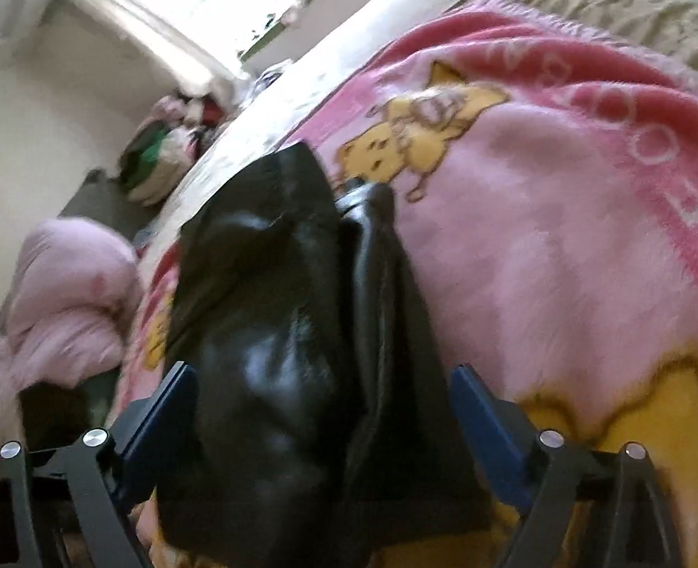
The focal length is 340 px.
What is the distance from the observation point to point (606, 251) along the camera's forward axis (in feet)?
0.449

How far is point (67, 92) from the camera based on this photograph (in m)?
1.834

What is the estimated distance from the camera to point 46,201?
153.3 centimetres

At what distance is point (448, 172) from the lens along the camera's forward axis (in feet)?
0.828

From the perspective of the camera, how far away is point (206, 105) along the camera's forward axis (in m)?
2.086

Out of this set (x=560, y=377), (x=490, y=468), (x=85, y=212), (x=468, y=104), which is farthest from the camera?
(x=85, y=212)

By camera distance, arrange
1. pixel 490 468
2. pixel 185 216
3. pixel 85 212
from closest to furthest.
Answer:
pixel 490 468
pixel 185 216
pixel 85 212

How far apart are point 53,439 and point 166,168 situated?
1692 millimetres

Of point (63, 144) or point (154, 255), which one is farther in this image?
point (63, 144)

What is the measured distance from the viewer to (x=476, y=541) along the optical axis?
0.113m

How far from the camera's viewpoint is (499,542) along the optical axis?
4.12 inches

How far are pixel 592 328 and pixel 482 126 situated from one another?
0.608 feet

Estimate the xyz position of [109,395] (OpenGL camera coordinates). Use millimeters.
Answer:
(-668, -325, -750)

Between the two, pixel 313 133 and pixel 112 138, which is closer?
pixel 313 133

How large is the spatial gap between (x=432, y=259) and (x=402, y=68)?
34.8cm

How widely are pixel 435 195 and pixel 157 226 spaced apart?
5.720ft

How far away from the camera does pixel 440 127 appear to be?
290 mm

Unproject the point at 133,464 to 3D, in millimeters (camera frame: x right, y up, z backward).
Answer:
(-51, -44, -62)

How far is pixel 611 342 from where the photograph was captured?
4.67 inches

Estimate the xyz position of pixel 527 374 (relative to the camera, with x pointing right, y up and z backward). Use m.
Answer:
(0.084, -0.042, -0.140)

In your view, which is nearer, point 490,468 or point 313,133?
point 490,468

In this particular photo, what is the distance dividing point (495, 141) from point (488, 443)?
220 millimetres

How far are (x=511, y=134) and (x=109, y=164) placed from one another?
2843 mm
